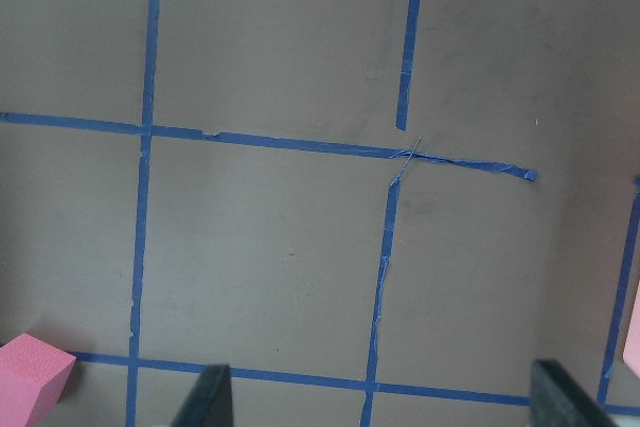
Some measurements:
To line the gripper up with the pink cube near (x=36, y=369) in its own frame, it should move 30.0 centimeters to the left and 13.5 centimeters down.
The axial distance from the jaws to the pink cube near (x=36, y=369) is 28.3 centimeters.
